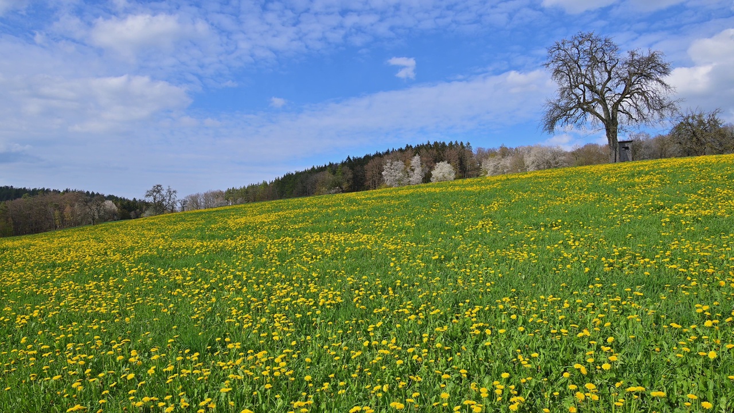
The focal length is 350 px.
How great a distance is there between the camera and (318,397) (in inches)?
136

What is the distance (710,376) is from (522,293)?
2.68 meters

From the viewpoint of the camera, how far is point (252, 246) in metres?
12.5

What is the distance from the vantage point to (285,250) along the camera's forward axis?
37.1ft

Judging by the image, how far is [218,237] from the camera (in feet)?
53.8

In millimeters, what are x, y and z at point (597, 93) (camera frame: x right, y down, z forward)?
(22362, -11000, 34188)

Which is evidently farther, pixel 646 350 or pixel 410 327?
pixel 410 327

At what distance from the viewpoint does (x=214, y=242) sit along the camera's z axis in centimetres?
1438

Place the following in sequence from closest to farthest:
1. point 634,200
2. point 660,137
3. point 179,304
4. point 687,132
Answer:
point 179,304 → point 634,200 → point 687,132 → point 660,137

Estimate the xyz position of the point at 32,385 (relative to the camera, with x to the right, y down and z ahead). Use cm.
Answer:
(-372, 199, 392)

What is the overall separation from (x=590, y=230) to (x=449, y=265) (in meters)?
5.05

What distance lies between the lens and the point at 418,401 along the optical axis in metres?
3.29

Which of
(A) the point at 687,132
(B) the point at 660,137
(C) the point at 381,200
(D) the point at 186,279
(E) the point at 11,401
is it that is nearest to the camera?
(E) the point at 11,401

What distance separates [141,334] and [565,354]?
18.3ft

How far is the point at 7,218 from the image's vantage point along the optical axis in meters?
77.8

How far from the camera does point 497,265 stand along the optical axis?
7520mm

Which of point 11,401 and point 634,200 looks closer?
point 11,401

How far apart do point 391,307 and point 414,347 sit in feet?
4.99

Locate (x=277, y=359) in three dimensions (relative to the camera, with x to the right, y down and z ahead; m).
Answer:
(-1.00, 1.71, 3.95)

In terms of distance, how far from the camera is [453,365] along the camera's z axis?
380 centimetres

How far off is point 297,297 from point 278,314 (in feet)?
3.47

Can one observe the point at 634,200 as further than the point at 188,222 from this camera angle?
No

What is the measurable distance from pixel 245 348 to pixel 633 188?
60.7ft
